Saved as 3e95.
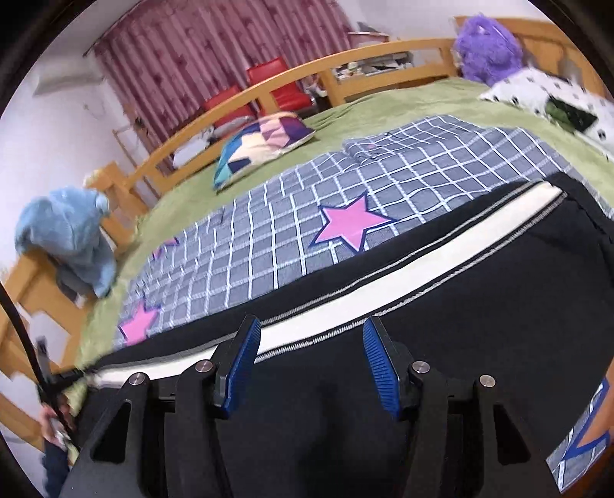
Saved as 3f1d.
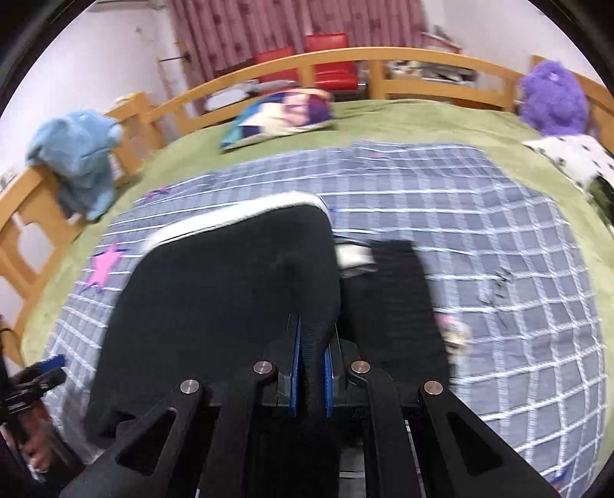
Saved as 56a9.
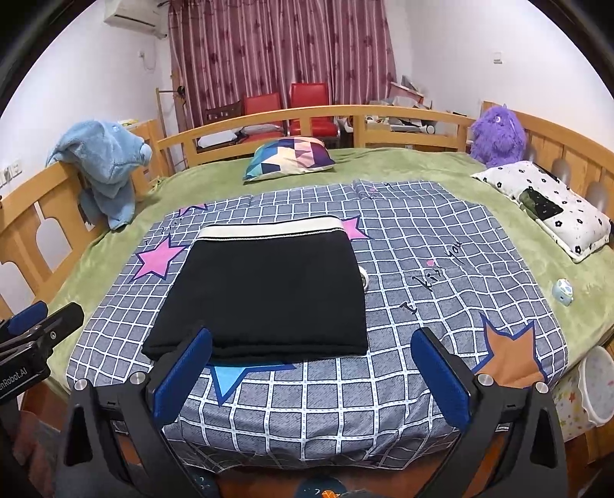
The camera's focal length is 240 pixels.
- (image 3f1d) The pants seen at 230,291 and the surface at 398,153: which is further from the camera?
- the surface at 398,153
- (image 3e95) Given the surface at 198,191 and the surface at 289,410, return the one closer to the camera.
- the surface at 289,410
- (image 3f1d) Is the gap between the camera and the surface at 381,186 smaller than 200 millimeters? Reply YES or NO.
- NO
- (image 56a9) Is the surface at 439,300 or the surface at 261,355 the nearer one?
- the surface at 261,355
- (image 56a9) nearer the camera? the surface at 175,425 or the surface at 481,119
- the surface at 175,425
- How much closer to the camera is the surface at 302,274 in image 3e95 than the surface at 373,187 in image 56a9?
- 421 millimeters
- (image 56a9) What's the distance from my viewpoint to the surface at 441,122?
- approximately 1025 millimeters
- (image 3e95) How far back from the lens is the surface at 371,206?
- approximately 338 millimeters
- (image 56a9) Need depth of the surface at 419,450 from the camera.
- approximately 208 millimeters
